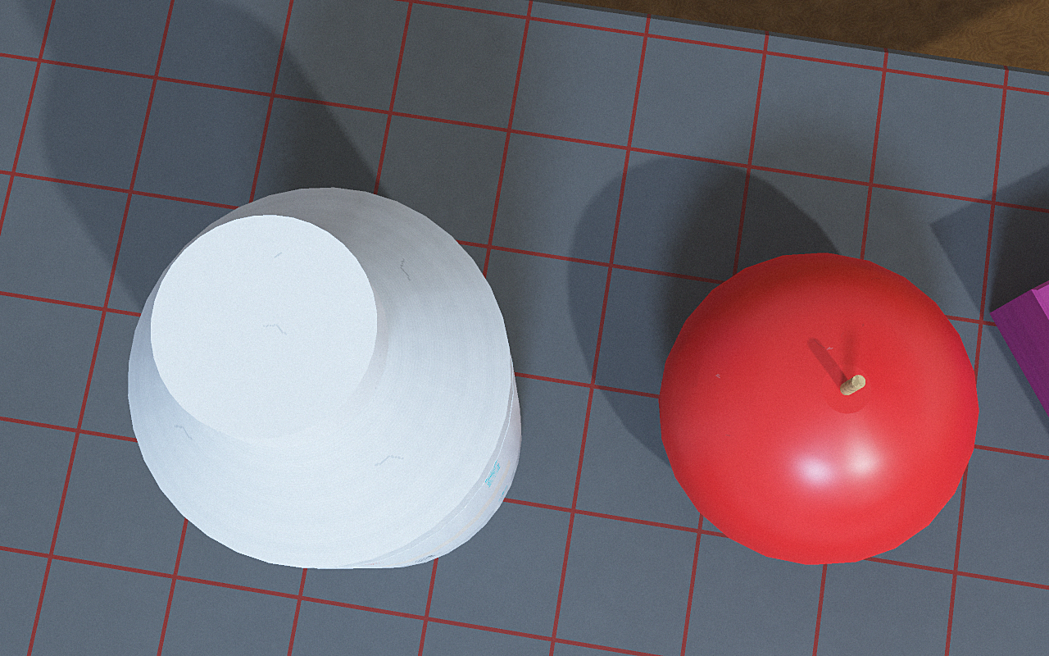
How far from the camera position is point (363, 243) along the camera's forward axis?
0.204 metres

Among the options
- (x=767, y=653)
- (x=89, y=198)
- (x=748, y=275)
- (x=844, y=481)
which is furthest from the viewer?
(x=89, y=198)

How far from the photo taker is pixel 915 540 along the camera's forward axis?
31.1 cm

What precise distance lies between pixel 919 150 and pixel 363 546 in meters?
0.186

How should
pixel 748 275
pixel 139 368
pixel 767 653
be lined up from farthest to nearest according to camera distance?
pixel 767 653, pixel 748 275, pixel 139 368

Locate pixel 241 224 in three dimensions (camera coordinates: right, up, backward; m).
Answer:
(-0.038, 0.014, -0.179)

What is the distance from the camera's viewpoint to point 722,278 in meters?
0.323

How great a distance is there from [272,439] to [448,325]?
0.135ft

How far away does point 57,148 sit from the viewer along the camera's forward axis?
1.086 ft

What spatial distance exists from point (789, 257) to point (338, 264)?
0.130 meters

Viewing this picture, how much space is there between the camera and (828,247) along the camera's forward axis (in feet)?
1.061

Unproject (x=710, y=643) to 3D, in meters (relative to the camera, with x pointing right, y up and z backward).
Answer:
(0.043, -0.073, -0.307)

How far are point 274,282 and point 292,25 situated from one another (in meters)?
0.175

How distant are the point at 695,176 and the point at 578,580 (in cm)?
10.2

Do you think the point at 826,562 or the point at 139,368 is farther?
the point at 826,562

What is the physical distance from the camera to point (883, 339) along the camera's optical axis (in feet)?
0.850

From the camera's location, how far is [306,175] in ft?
1.079

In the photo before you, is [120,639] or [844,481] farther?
[120,639]

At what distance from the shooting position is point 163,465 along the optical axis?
0.212 m

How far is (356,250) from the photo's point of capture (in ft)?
0.660

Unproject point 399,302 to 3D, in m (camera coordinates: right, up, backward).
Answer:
(-0.019, 0.004, -0.198)

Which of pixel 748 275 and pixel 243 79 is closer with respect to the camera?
pixel 748 275
